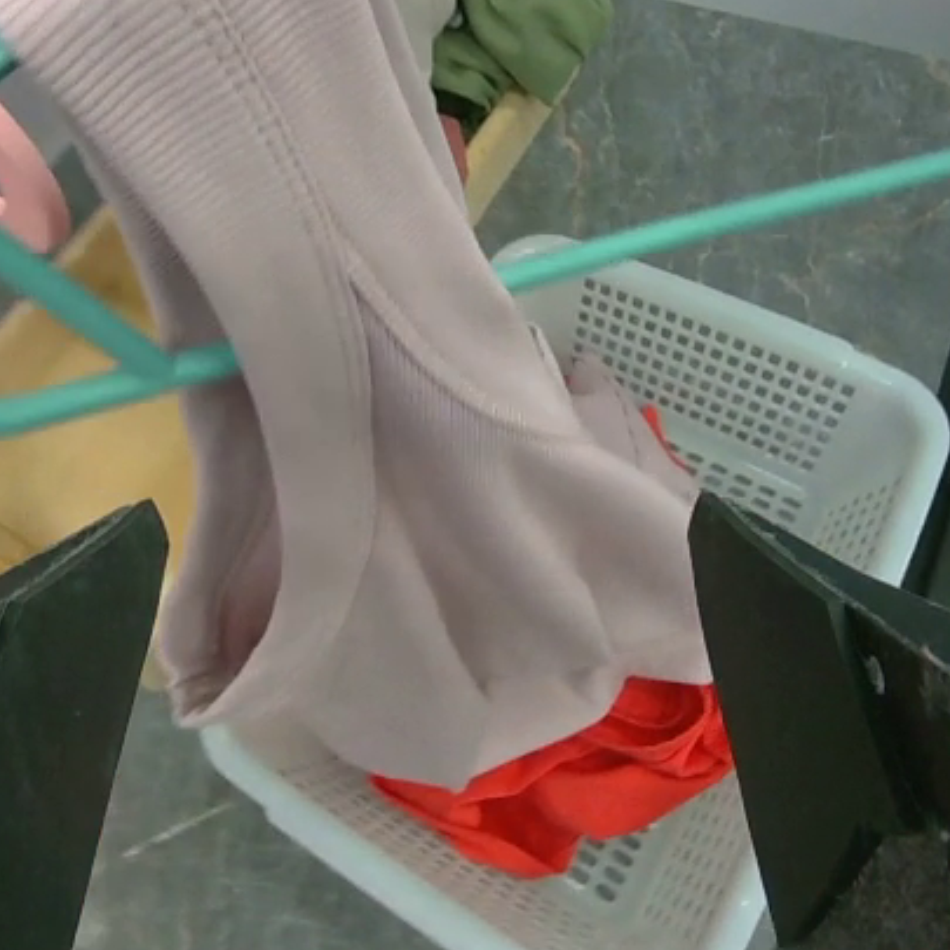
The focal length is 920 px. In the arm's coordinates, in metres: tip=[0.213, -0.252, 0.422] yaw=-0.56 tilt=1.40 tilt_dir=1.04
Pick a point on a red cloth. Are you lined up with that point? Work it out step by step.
Red cloth: pixel (618, 777)
Where the gripper would land, going straight down: (536, 792)
Gap right in the picture ≈ 0.041 m
Gap up in the picture ≈ 0.004 m
Picture right, in the arm's axes = (cos(yaw), sin(yaw)) = (cos(-0.56), sin(-0.56)) = (0.847, -0.531)
Picture up, in the arm's axes = (-sin(yaw), cos(yaw)) = (0.531, 0.847)
Move = gap right × picture right + gap up × picture up = 0.041 × (0.847, -0.531) + 0.004 × (0.531, 0.847) = (0.037, -0.018) m
New position = tip + move = (0.213, -0.252) + (0.037, -0.018) = (0.250, -0.270) m
Length of the move = √(0.037² + (-0.018)²) = 0.041 m
Lined up (within 0.02 m)? 0.041 ≥ 0.02, so no
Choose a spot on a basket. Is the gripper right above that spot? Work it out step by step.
Basket: pixel (826, 439)
Where the gripper would land, going straight down: (536, 792)
Gap right in the picture ≈ 0.178 m
Gap up in the picture ≈ 0.186 m
Picture right, in the arm's axes = (cos(yaw), sin(yaw)) = (cos(-0.56), sin(-0.56)) = (0.847, -0.531)
Picture up, in the arm's axes = (-sin(yaw), cos(yaw)) = (0.531, 0.847)
Move = gap right × picture right + gap up × picture up = 0.178 × (0.847, -0.531) + 0.186 × (0.531, 0.847) = (0.250, 0.063) m
New position = tip + move = (0.213, -0.252) + (0.250, 0.063) = (0.463, -0.189) m
Length of the move = √(0.250² + 0.063²) = 0.258 m
Lined up (within 0.02 m)? 0.258 ≥ 0.02, so no
